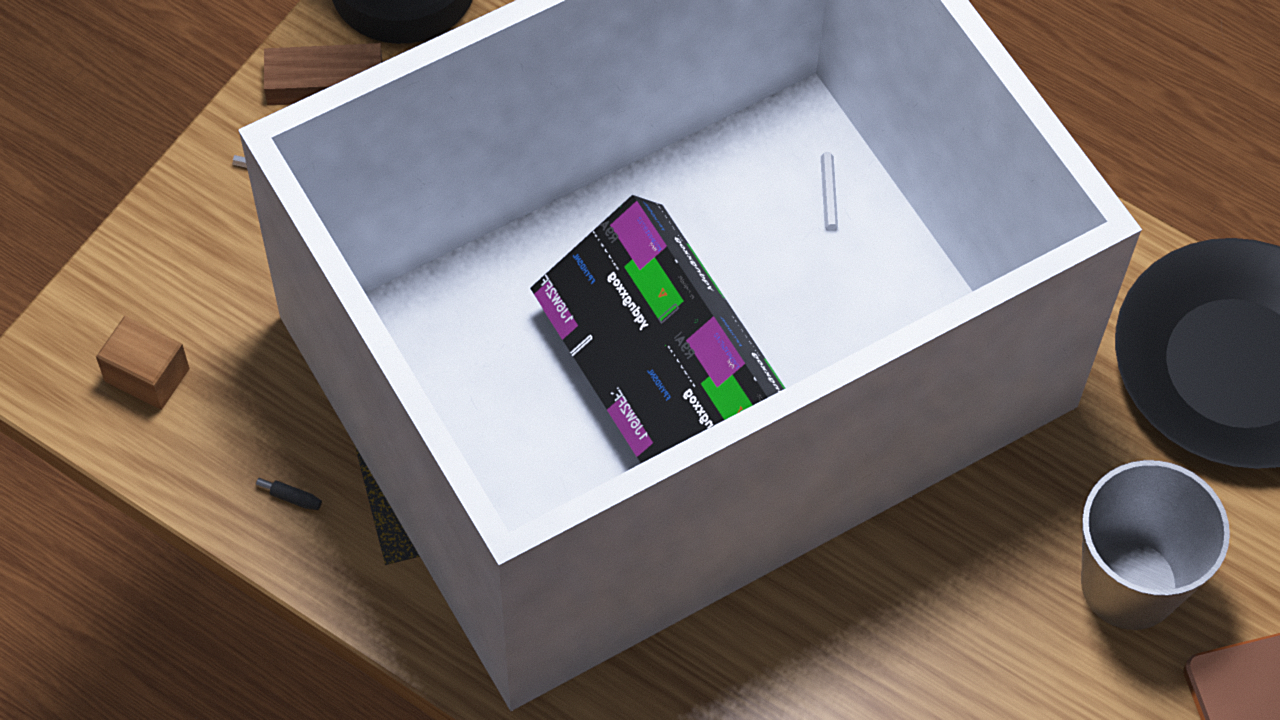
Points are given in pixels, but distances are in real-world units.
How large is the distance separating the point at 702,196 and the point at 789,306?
0.096 metres

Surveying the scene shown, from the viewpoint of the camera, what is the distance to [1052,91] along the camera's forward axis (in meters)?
2.593

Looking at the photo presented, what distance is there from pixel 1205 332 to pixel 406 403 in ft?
1.807

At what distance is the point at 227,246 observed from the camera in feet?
5.626

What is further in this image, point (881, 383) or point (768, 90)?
point (768, 90)

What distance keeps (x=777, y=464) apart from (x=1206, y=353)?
0.355 metres

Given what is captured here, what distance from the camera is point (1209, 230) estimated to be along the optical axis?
2.525 metres

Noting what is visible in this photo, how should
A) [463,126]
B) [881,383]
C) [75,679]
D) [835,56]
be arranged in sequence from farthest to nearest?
1. [75,679]
2. [835,56]
3. [463,126]
4. [881,383]

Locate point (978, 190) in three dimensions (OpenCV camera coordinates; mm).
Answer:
(203, -102, 1621)

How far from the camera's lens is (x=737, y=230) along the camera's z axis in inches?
67.78

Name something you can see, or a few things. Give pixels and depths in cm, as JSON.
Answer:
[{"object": "box", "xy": [653, 330], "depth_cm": 161.8}, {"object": "cup", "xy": [1149, 542], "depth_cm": 162.2}]

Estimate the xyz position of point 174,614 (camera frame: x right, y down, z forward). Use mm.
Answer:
(-403, 220, 2335)

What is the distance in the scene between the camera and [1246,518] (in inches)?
64.53

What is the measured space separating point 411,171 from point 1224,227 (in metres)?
1.148

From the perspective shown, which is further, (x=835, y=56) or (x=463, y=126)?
(x=835, y=56)

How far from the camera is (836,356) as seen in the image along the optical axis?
5.516ft

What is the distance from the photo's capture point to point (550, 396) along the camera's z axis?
1666 mm

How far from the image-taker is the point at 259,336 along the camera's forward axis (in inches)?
66.37
